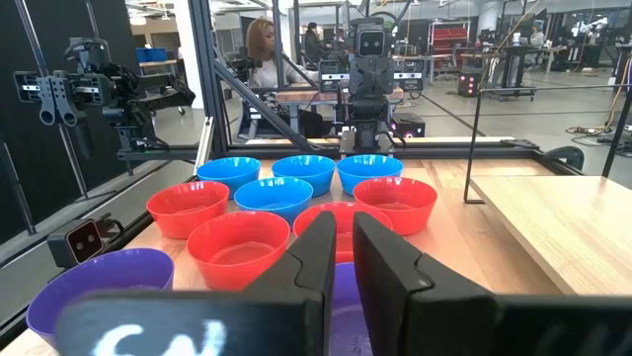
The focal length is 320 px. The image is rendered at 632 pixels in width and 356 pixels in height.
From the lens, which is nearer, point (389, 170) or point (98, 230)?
point (98, 230)

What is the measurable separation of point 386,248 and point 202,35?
2.412 feet

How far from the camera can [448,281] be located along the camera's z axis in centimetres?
6.1

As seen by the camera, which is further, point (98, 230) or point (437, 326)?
point (98, 230)

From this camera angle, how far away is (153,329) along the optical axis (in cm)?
3.3

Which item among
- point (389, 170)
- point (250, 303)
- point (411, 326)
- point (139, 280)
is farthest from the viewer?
point (389, 170)

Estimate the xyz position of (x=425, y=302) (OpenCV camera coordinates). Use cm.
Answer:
(1.9, 2.2, 5.5)

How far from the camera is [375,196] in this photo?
548mm

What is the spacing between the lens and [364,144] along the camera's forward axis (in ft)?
2.376

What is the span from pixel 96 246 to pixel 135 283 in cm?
8.5

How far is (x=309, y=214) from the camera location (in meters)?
0.473

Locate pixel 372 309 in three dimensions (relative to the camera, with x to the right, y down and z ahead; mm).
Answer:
(14, 33, 77)

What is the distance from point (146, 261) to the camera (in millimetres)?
382

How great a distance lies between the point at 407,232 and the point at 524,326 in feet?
1.483

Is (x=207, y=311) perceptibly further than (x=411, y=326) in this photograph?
No

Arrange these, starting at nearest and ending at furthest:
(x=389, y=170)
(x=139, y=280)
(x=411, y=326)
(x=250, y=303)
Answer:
(x=250, y=303)
(x=411, y=326)
(x=139, y=280)
(x=389, y=170)

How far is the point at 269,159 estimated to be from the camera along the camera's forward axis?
782 millimetres

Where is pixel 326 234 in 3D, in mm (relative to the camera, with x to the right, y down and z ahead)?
(3, 16, 83)

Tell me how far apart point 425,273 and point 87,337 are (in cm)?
5.6

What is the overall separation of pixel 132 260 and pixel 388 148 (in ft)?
1.766

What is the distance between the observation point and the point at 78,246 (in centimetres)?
39.5

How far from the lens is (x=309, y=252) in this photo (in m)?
0.073
